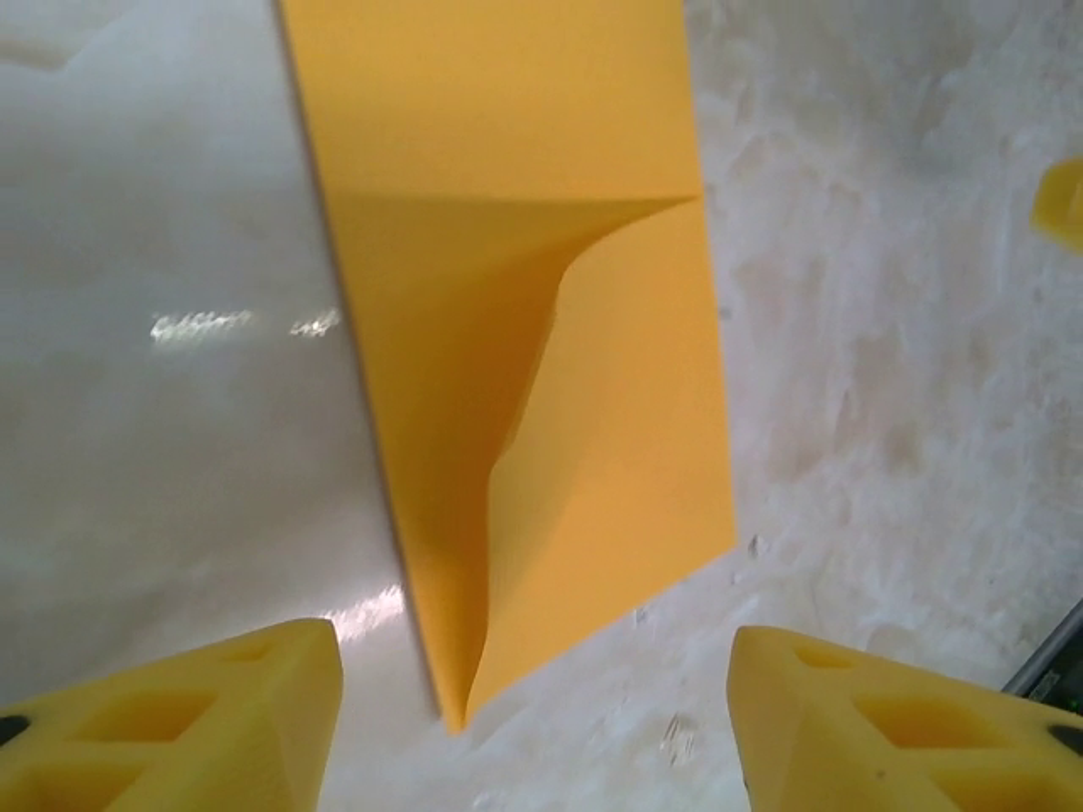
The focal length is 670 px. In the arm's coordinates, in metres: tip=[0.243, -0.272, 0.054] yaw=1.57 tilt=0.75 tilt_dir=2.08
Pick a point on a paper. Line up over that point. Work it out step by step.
Paper: at (505, 144)
Going straight down, the gripper lands at: (399, 573)
Error right in the image ≈ 0.023 m
Error up in the image ≈ 0.082 m
Image right, in the arm's axes = (cos(yaw), sin(yaw)) = (cos(1.57), sin(1.57)) = (0.001, 1.000)
Image up, in the arm's axes = (-sin(yaw), cos(yaw)) = (-1.000, 0.001)
Move = error right × image right + error up × image up = 0.023 × (0.001, 1.000) + 0.082 × (-1.000, 0.001) = (-0.082, 0.023) m
Target = tip + move = (0.243, -0.272) + (-0.082, 0.023) = (0.161, -0.249) m
Length of the move = √((-0.082)² + 0.023²) = 0.085 m
Lined up to begin with (within 0.02 m)? 0.085 ≥ 0.02, so no
